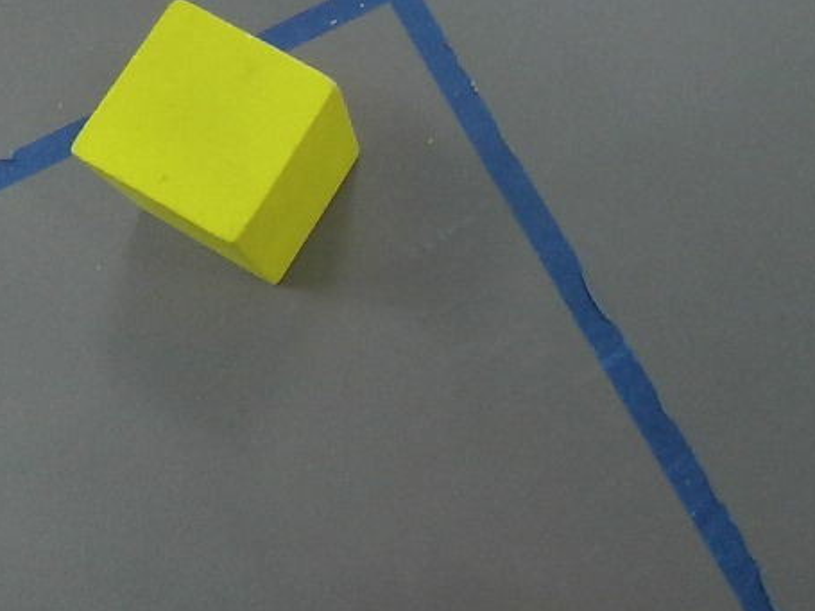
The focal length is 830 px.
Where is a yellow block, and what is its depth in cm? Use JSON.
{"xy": [217, 140], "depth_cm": 20.5}
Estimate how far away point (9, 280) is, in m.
0.251
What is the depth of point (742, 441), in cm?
23.6
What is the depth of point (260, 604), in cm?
23.0
